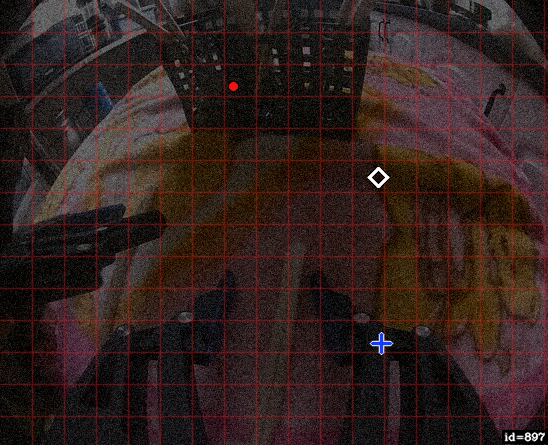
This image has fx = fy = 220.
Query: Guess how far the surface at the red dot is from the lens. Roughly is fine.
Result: Estimated at 16 cm.
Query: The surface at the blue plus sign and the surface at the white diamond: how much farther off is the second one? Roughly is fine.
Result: The surface at the white diamond sits 9 cm further back.
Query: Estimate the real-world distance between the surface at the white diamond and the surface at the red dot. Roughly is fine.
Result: 14 cm
